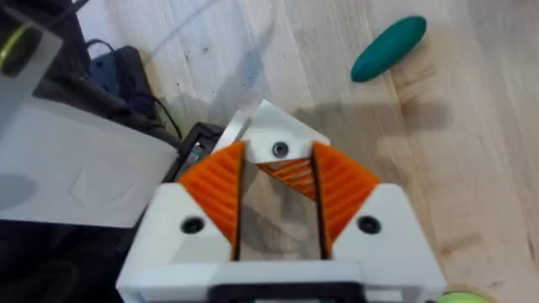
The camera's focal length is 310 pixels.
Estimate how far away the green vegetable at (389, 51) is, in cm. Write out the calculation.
Actual span ≈ 3.3 cm
Endpoints: (378, 37), (398, 61)
Apparent span = √((398 - 378)² + (61 - 37)²) = 31 px
Depth = focal length · actual span / apparent span = 310 · 3.3 / 31 = 33.0 cm
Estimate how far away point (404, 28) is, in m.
0.313
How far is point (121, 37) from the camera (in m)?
0.409
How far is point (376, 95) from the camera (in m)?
0.354
